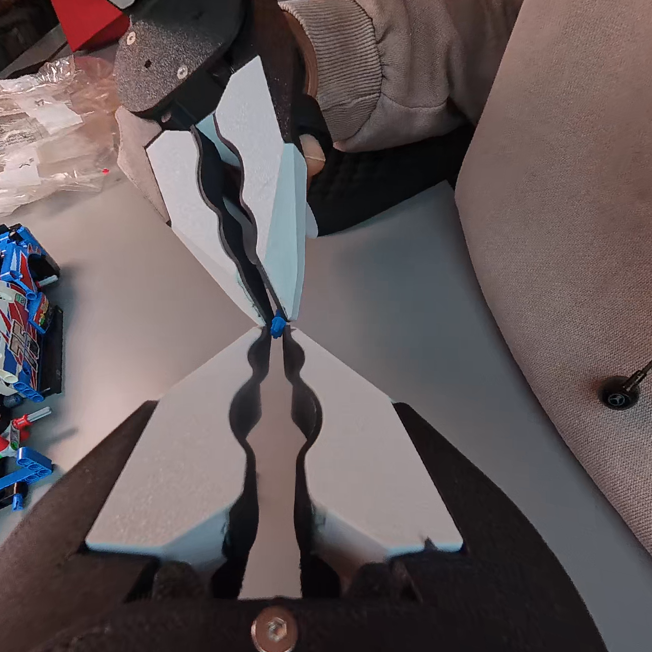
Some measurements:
<question>How far is the spot at pixel (81, 441) from where the picture was taken (cm)? Return JSON.</question>
<answer>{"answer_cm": 21.9}</answer>
<question>From where this photo was taken, how far away is the spot at pixel (415, 425) (cm)? Return JSON.</question>
<answer>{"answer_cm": 9.1}</answer>
<question>Camera-wise, the spot at pixel (267, 436) or the spot at pixel (214, 619), which is closer? Return JSON.</question>
<answer>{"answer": "spot at pixel (214, 619)"}</answer>
<question>whether the spot at pixel (266, 6) is farther from the viewer than the spot at pixel (95, 24)
Return JSON.</question>
<answer>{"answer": false}</answer>
<question>Let me know the depth of the spot at pixel (501, 447). (Unit: cm) Return JSON.</question>
<answer>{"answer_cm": 18.6}</answer>
<question>distance from the spot at pixel (81, 441) to the spot at pixel (214, 619) (cm)? Return JSON.</question>
<answer>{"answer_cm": 22.5}</answer>
